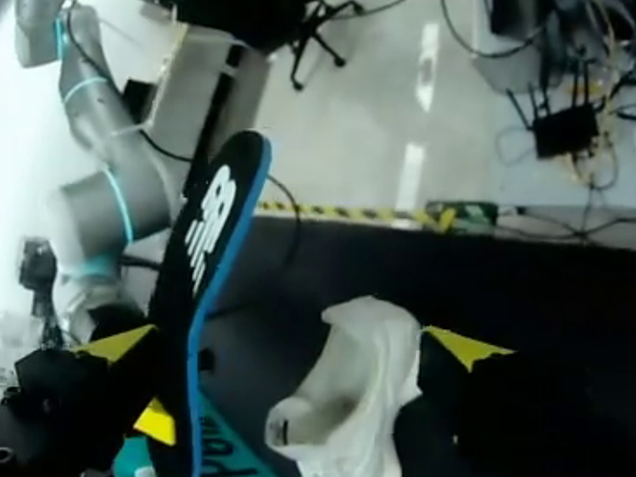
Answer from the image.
The surface at column 6, row 236 and the surface at column 584, row 78: which of them is farther from the lens?
A: the surface at column 584, row 78
B: the surface at column 6, row 236
B
depth from camera for the surface at column 420, row 85
A: 3.0 m
B: 1.4 m
B
Along the viewing direction, how far away is the surface at column 167, row 58?
A: 1.0 m
B: 2.3 m
B
How far apart are the surface at column 196, row 39 and the surface at column 253, row 417 in real space, point to point?
A: 3.0 m
B: 1.8 m
A
What's the depth of the surface at column 196, row 39 in this frame?
A: 2.7 m
B: 5.3 m
A
Tell me the distance between the surface at column 420, row 85 and the surface at column 487, row 186.
A: 2.3 m
B: 0.9 m
C: 1.5 m
D: 0.6 m
D
How far from the camera would you say the surface at column 487, row 186 is?
A: 0.7 m
B: 1.1 m
C: 0.5 m
D: 0.3 m
B
